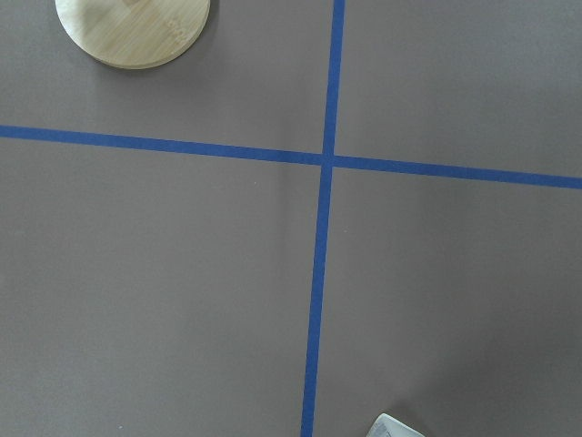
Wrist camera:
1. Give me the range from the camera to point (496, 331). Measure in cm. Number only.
36.4
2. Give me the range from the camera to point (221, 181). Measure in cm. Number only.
35.9
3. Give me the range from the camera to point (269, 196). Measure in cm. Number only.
36.0
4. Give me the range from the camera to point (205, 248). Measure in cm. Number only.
35.6
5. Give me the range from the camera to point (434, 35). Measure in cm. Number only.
37.2
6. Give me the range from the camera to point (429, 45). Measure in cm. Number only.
37.1
